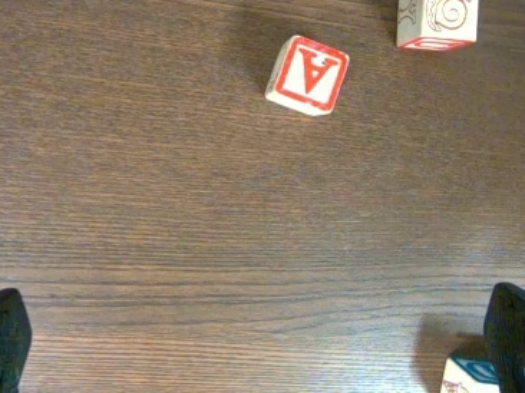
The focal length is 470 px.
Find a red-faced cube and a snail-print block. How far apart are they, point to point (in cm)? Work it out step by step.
Red-faced cube: at (311, 65), depth ≈ 22.3 cm
Snail-print block: at (439, 2), depth ≈ 23.2 cm
Offset across the image ≈ 7.3 cm
Depth offset = 23.2 - 22.3 = 0.9 cm
Straight-line distance = √(offset across the image² + depth offset²) = √(7.3² + 0.9²) = 7.4 cm
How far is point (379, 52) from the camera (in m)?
0.26
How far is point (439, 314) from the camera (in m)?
0.27
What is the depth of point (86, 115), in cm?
24.0
